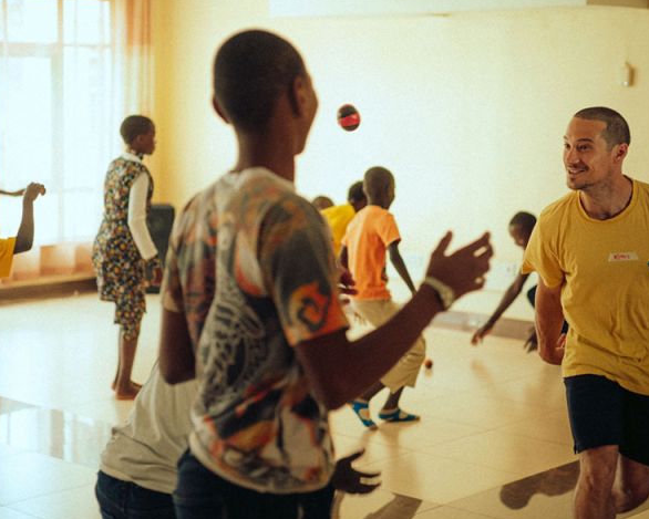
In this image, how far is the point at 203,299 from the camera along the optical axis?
6.82 feet

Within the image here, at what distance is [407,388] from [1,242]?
3.61 metres

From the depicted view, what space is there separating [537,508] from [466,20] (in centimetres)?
557

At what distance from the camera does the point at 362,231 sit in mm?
6766

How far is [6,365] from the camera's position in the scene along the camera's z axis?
818 centimetres

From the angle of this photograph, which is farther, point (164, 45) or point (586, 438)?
point (164, 45)

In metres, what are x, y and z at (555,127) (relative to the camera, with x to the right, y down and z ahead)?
(1.78, -1.01, 9.29)

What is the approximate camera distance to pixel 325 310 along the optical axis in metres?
1.90

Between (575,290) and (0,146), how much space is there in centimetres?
798

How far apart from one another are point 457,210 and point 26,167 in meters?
4.05

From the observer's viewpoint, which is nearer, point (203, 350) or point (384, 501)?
point (203, 350)

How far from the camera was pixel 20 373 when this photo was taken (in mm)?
7948

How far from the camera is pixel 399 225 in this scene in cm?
1035

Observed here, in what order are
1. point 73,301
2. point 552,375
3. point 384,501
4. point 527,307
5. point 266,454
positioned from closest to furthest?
point 266,454
point 384,501
point 552,375
point 527,307
point 73,301

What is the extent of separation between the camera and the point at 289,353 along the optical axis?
6.43 feet

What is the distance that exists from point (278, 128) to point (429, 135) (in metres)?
8.23

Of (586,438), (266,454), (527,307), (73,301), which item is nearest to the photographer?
(266,454)

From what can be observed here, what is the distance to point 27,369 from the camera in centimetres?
811

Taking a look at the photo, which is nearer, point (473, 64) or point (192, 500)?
point (192, 500)

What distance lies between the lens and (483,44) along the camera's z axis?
972 centimetres

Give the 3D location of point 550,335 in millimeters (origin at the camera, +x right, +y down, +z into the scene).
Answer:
(775, 261, 4134)

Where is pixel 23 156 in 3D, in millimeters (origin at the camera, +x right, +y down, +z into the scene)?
(-2770, -949, 11130)

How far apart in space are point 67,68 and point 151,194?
15.4 ft
